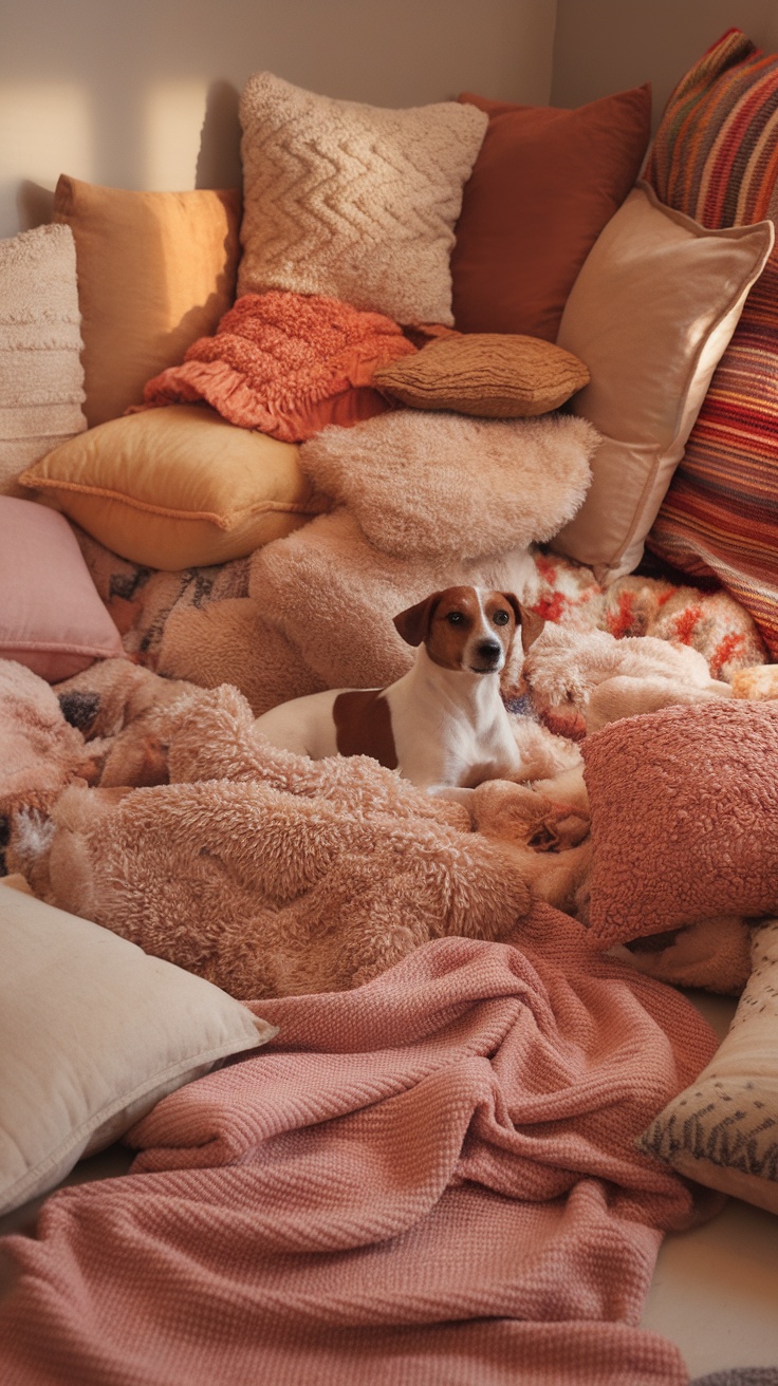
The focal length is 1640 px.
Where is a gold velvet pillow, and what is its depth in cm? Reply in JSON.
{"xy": [178, 488], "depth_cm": 232.9}
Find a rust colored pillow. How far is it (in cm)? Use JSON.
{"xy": [540, 207], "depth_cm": 259.4}
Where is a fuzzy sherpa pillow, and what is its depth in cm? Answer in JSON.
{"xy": [455, 479], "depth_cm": 225.4}
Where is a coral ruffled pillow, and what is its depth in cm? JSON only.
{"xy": [288, 364], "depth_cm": 243.5}
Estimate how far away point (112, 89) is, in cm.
257.5
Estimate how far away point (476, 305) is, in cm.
264.4
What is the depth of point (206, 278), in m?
2.629
